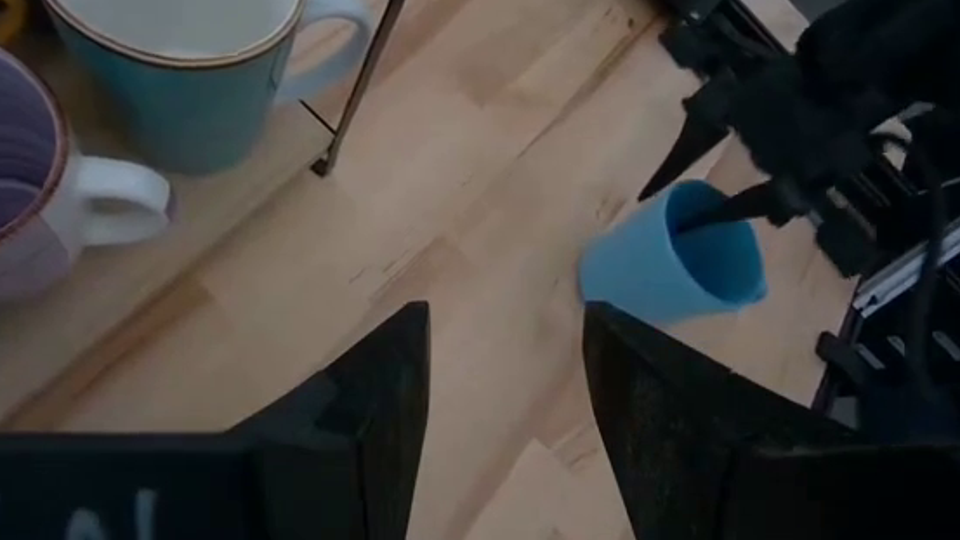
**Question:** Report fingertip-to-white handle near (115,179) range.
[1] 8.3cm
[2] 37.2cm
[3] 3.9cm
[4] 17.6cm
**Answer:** [4]

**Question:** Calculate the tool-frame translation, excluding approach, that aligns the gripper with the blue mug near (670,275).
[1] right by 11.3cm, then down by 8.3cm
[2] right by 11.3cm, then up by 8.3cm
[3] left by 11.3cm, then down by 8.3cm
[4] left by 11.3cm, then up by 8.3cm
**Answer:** [1]

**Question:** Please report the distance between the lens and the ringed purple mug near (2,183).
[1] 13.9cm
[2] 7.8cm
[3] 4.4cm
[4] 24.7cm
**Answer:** [4]

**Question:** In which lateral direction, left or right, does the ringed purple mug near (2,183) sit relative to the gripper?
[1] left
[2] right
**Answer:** [1]

